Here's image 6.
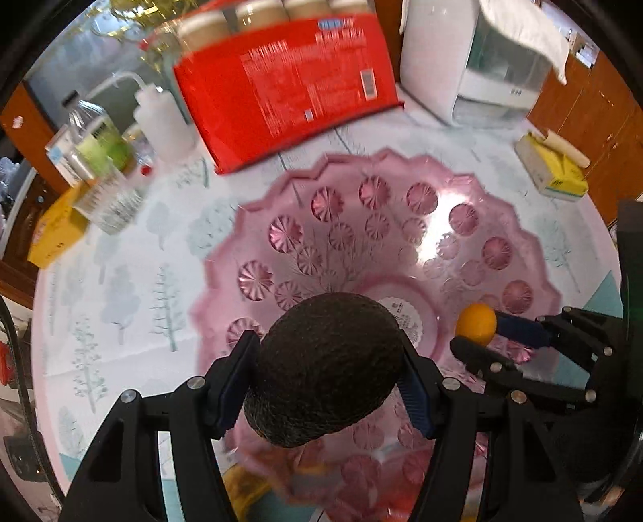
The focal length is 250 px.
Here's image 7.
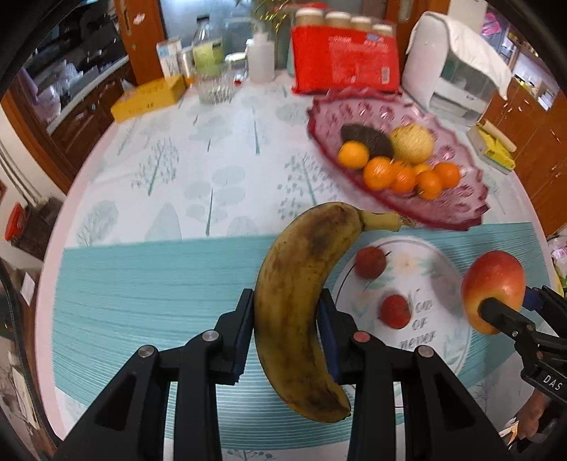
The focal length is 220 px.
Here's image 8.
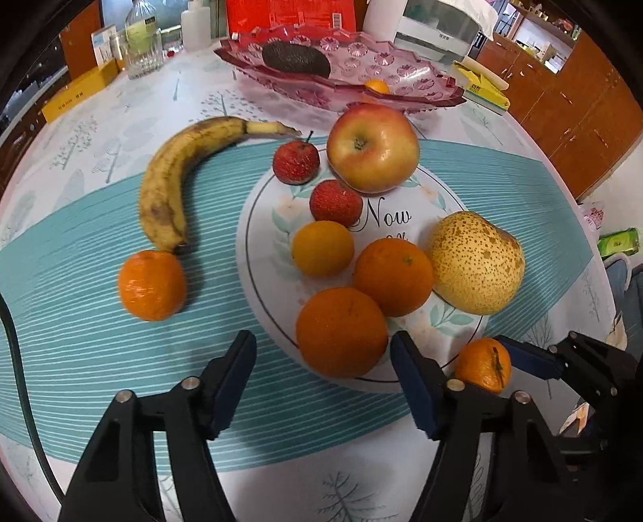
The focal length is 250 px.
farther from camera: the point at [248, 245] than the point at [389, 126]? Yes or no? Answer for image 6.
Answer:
no
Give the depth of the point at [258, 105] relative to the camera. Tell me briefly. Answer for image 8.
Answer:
Looks like 21.4 cm.
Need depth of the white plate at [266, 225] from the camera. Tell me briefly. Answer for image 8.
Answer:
Around 15.8 cm.
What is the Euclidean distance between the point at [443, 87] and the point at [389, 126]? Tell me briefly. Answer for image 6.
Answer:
10.8 cm
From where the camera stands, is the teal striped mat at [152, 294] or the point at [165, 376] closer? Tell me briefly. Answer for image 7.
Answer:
Should be the point at [165, 376].
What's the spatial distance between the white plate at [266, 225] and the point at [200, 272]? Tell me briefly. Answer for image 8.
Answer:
Just about 5.2 cm.
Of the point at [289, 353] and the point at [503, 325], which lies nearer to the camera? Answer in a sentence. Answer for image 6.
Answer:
The point at [289, 353] is in front.
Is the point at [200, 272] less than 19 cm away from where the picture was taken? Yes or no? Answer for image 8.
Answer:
yes
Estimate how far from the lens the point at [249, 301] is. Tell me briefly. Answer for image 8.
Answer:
Looks like 13.7 cm.
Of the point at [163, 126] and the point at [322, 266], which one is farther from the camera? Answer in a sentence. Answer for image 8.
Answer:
The point at [163, 126] is the more distant one.
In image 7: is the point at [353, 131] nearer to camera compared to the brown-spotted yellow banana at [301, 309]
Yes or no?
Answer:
no
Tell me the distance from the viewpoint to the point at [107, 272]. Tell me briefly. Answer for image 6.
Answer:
About 23.2 cm.
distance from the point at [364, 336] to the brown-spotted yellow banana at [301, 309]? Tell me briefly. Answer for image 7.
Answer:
About 3.2 cm apart.
